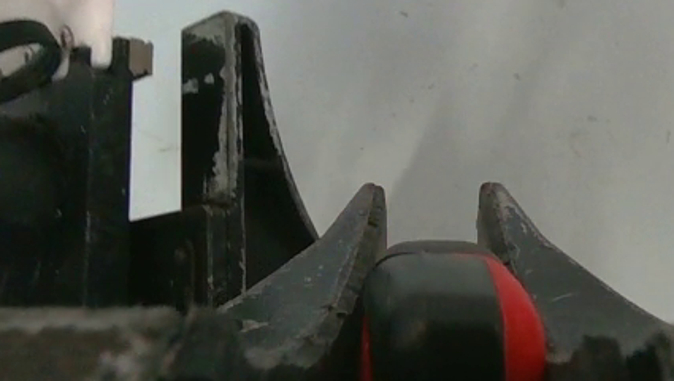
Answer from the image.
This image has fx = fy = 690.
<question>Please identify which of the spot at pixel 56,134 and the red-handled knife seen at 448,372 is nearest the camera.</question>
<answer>The red-handled knife seen at 448,372</answer>
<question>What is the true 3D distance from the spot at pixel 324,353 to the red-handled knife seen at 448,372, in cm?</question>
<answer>About 1.3 cm</answer>
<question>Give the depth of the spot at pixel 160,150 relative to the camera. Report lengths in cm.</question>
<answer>About 38.9 cm</answer>
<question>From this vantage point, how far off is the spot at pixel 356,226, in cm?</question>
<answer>About 11.9 cm</answer>
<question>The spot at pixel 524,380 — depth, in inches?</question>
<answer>About 2.9 in</answer>
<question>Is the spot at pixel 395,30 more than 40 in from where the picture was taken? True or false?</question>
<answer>False</answer>
